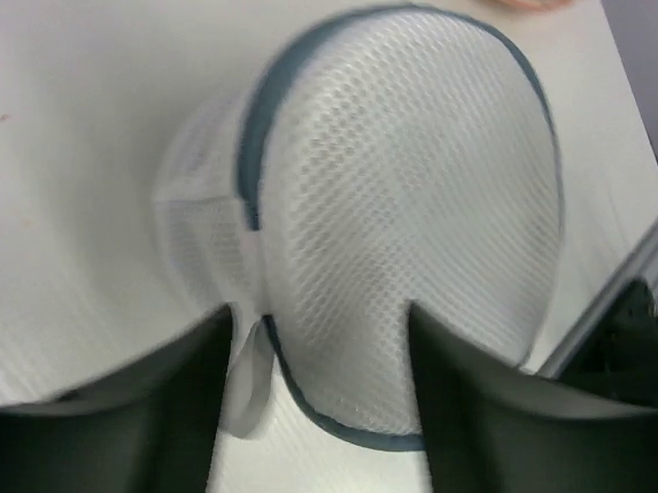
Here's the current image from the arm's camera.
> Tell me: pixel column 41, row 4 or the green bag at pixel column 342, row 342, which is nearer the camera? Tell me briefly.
I don't see any green bag in this image.
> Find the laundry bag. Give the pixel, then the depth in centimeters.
column 407, row 207, 15.7 cm
